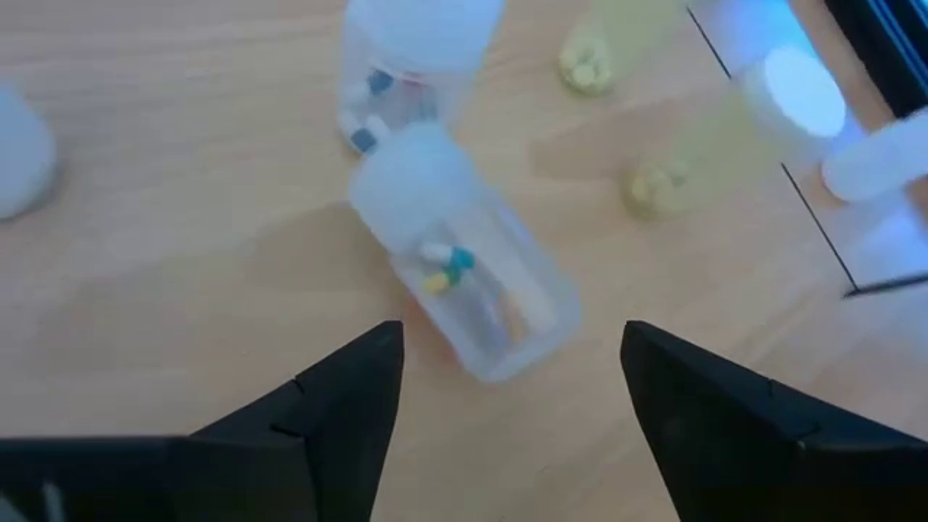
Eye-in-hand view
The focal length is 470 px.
Q1. From the wrist camera view, how far is the white bottle located at (880, 164) from the fingertips in inches?
A1. 11.0

